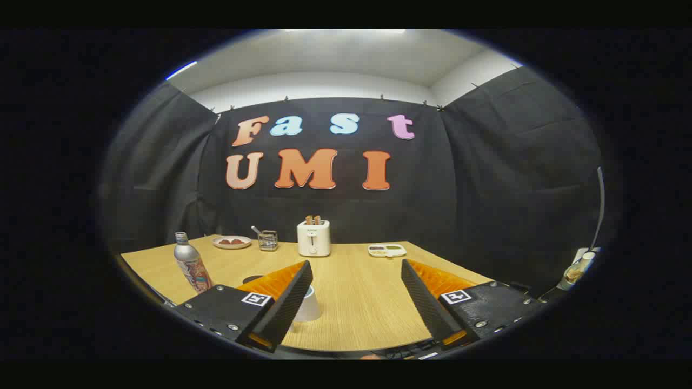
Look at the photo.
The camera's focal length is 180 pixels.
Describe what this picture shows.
A fisheye view past two gripper fingers shows a wooden table with a toaster, a spray can, a plate and other small items, in front of a dark backdrop with large colourful letters.
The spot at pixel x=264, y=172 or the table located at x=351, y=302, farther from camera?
The spot at pixel x=264, y=172
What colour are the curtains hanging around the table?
The curtains are black.
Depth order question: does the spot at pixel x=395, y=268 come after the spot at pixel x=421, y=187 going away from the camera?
No
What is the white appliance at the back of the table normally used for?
Toasting bread.
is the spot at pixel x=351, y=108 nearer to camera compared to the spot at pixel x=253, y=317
No
